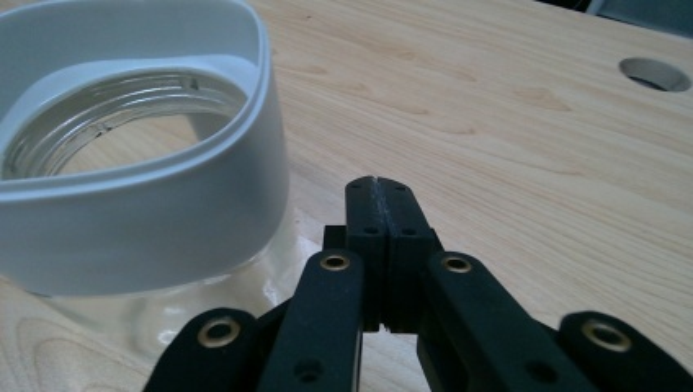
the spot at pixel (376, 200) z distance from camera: 9.8 cm
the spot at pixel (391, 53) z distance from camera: 28.6 cm
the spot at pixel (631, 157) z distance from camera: 21.5 cm
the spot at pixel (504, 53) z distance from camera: 29.1 cm
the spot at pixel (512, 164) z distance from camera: 20.9 cm
